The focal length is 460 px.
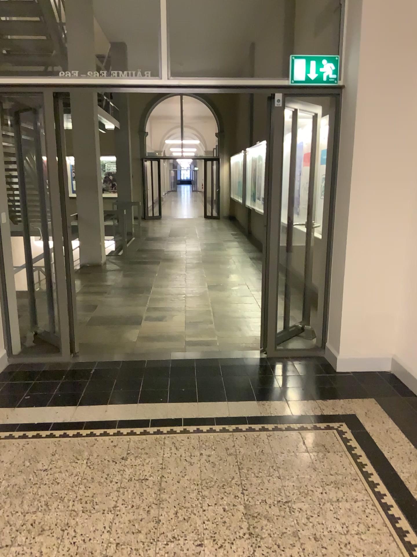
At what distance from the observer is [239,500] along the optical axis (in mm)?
2158

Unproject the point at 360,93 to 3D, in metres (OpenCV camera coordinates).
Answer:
(1.07, -1.25, 3.22)

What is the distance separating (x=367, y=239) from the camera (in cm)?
345

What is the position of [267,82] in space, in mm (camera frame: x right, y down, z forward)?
(437, -1389, 3383)

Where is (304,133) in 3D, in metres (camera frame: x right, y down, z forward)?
(0.89, -1.29, 4.25)

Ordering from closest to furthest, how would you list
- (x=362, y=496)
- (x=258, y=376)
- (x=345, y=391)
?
(x=362, y=496)
(x=345, y=391)
(x=258, y=376)

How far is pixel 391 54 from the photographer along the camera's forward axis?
3.22 meters

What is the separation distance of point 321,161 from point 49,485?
11.1 feet

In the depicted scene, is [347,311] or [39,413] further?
[347,311]

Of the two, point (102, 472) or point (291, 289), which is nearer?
point (102, 472)

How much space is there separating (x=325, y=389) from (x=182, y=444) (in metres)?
1.21

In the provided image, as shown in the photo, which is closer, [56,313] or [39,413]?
[39,413]

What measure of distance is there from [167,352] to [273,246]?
1.30 m

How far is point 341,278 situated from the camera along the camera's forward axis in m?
3.47

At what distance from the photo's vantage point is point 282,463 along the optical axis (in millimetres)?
2445

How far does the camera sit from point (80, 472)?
7.77ft

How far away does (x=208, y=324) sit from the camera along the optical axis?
468 centimetres

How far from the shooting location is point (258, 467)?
241 cm

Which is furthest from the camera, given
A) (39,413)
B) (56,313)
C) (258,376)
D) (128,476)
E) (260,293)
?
(260,293)

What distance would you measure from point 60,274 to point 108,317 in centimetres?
117

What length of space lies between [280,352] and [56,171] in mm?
2330

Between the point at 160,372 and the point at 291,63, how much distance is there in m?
2.57

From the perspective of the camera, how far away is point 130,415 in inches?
113
